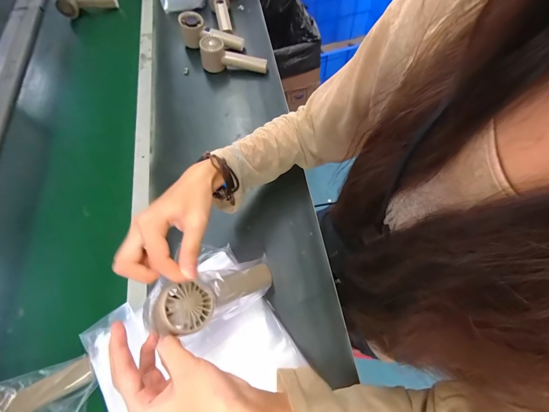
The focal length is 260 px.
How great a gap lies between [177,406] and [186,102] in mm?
543

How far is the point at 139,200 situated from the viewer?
518 millimetres

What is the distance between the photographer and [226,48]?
618 mm

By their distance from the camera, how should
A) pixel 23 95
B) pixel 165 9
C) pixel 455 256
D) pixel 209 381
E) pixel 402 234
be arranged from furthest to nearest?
pixel 165 9
pixel 23 95
pixel 402 234
pixel 209 381
pixel 455 256

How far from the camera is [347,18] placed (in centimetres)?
149.0

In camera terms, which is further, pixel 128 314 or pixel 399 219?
pixel 128 314

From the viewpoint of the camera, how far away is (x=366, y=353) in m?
0.547

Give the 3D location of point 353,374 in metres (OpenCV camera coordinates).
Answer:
(0.109, 0.233, 0.356)

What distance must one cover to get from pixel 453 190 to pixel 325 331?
286 millimetres

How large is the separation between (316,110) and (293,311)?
0.312 meters

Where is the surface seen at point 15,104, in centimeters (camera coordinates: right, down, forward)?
(-63.3, -24.8, 63.0)

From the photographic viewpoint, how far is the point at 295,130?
0.407 meters

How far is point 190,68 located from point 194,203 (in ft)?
1.705

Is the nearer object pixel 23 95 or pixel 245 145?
pixel 245 145

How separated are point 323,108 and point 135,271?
306 mm

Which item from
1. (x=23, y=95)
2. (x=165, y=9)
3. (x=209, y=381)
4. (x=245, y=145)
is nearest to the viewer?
(x=209, y=381)

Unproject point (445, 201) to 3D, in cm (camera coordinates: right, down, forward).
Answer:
(14.6, -0.4, 22.2)

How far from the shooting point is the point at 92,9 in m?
0.711

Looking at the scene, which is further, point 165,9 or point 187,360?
point 165,9

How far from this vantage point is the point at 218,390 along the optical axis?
0.675 ft

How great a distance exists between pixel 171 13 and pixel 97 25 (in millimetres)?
217

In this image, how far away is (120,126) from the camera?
2.020 ft

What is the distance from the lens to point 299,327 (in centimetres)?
40.4
